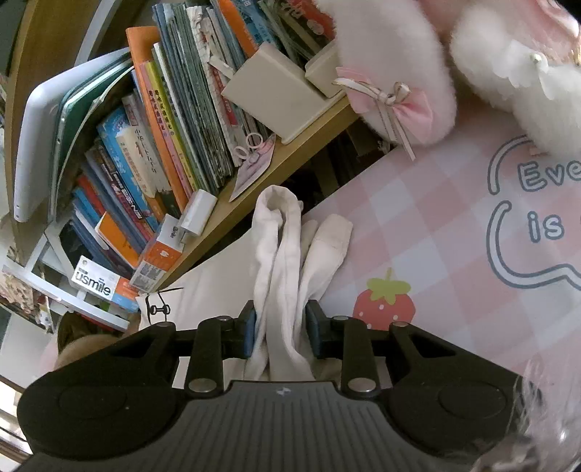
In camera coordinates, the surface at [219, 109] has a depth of 24.7 cm.
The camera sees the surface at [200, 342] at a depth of 7.5 cm.
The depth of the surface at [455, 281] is 10.4 cm.
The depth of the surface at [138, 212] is 35.5 cm.
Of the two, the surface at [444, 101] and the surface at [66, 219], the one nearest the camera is the surface at [444, 101].
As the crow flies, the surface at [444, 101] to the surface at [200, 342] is 15.1 cm.
